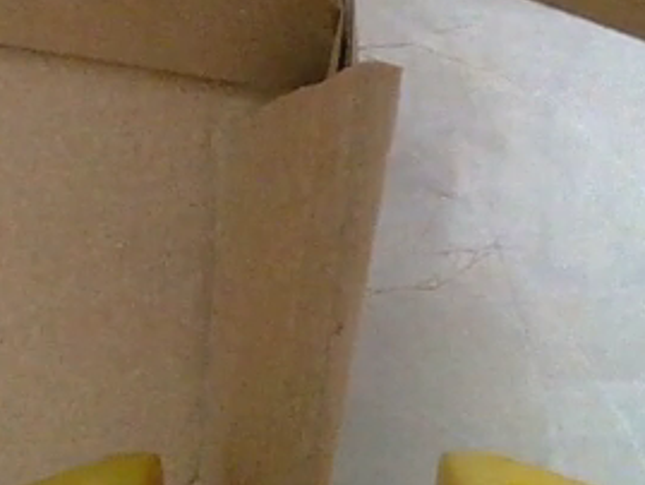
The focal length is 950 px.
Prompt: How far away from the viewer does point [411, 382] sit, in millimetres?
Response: Point [411, 382] sits about 133 mm away.

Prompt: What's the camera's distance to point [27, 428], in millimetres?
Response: Around 135 mm.

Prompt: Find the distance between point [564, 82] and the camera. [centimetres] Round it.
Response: About 13 cm from the camera.

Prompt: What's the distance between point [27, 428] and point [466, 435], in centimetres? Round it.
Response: I get 6 cm.

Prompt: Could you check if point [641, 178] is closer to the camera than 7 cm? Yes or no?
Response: No.

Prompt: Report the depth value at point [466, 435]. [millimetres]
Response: Roughly 134 mm from the viewpoint.

